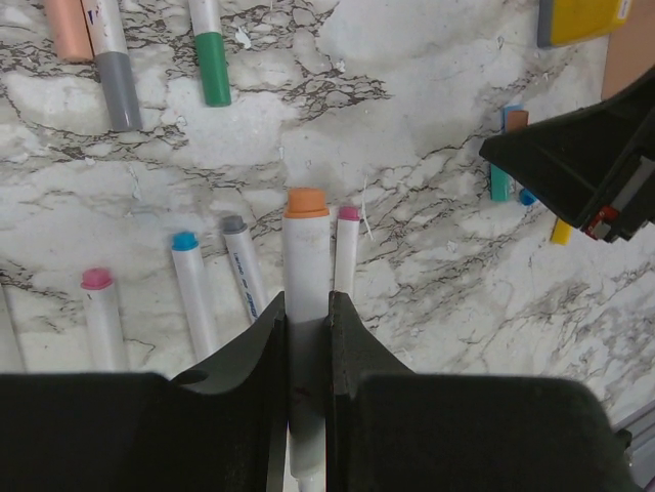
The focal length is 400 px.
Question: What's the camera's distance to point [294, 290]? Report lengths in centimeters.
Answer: 11.0 cm

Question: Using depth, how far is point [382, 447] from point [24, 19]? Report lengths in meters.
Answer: 0.201 m

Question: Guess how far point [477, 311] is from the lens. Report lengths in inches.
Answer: 12.7 in

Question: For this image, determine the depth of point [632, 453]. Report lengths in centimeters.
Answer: 54.6 cm

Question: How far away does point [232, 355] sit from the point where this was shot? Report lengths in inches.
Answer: 3.5 in

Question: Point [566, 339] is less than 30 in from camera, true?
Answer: Yes

